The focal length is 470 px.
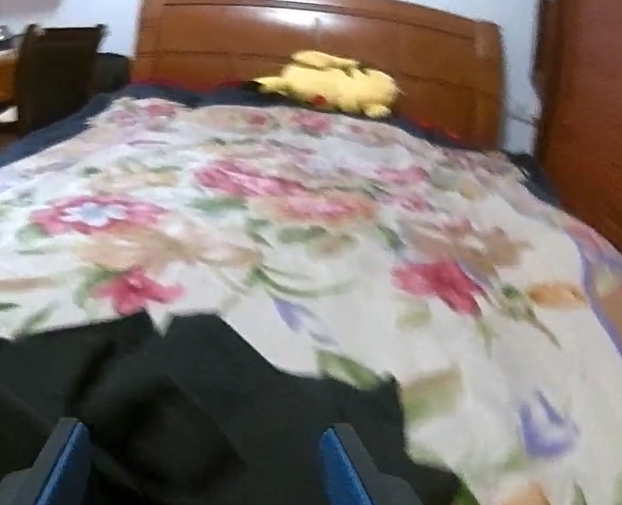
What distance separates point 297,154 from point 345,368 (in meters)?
0.880

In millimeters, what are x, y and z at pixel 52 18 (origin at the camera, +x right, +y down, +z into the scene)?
(-1122, -1144, 1784)

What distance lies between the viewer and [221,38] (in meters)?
1.712

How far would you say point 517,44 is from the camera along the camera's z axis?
66.95 inches

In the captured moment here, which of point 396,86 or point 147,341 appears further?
point 396,86

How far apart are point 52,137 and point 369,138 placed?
92.0 cm

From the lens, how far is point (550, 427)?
38.5 cm

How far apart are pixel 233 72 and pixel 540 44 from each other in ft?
4.119

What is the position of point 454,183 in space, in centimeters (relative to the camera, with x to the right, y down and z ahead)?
(35.8, -17.1, 112.4)

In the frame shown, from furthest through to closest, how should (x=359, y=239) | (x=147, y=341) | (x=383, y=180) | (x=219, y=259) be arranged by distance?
(x=383, y=180) > (x=359, y=239) > (x=219, y=259) > (x=147, y=341)

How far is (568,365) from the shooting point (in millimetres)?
473

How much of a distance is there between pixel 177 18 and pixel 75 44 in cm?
56.1

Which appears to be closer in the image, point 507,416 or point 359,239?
point 507,416

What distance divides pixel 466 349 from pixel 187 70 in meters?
1.629

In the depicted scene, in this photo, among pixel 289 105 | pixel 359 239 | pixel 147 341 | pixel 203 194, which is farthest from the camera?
pixel 289 105

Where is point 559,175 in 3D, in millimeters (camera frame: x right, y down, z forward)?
(792, -255, 1334)

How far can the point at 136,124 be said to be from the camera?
134.3cm

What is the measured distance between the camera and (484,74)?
1693mm

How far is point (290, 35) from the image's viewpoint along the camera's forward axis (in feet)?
5.564

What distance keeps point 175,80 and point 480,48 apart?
1.213 m

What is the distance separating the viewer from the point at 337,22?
1679mm

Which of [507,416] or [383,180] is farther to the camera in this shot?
[383,180]

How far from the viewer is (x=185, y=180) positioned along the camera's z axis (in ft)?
2.916
